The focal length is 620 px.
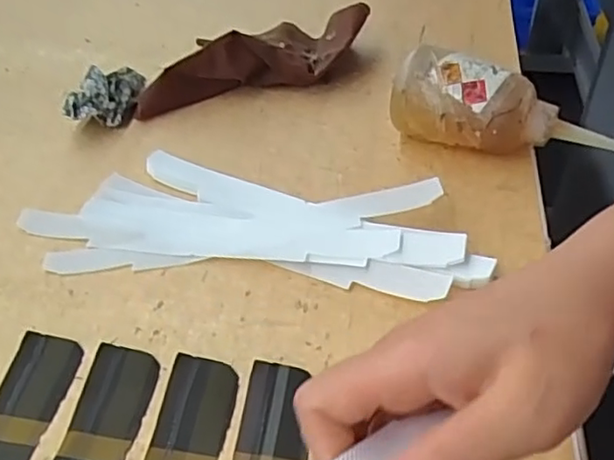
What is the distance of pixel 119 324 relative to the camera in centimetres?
36.7

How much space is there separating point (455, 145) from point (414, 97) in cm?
5.0

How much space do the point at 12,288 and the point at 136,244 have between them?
8.0 centimetres

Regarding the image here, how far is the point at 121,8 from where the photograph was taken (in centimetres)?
68.0

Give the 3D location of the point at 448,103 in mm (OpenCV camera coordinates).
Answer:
(99, -89, 437)

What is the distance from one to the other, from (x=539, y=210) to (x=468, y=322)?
0.24 metres

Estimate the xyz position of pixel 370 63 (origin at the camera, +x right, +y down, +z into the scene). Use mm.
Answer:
(58, -153, 572)

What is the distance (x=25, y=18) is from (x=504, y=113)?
50.2cm

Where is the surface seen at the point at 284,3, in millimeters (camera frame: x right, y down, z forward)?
(-25, -259, 711)

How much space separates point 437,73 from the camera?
0.44 m

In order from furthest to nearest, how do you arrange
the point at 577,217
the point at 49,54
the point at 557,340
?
the point at 577,217 → the point at 49,54 → the point at 557,340

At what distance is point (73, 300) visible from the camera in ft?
1.25

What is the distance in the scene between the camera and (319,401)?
0.20 meters

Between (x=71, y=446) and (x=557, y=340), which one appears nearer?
(x=557, y=340)

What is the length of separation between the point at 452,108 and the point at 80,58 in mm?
374

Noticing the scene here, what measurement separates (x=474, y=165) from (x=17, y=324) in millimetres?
323

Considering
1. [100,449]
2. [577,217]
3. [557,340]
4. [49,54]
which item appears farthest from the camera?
[577,217]

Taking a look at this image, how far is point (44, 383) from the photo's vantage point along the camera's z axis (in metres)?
0.34

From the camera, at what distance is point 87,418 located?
12.64 inches

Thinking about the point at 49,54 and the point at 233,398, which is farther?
the point at 49,54

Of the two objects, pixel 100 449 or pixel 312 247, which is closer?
pixel 100 449

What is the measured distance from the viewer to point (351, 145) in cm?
48.5

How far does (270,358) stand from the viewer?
1.132 ft
